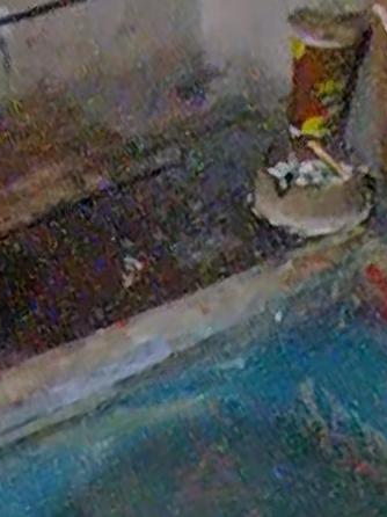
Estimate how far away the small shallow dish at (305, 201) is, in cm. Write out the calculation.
Endpoints: (252, 205), (373, 200)
Actual size ≈ 9.7 cm
Size in the image = √((373 - 252)² + (205 - 200)²) = 121 px
Focal length ≈ 860 px
Distance = focal length × actual size / size in the image = 860 × 9.7 / 121 = 68.9 cm
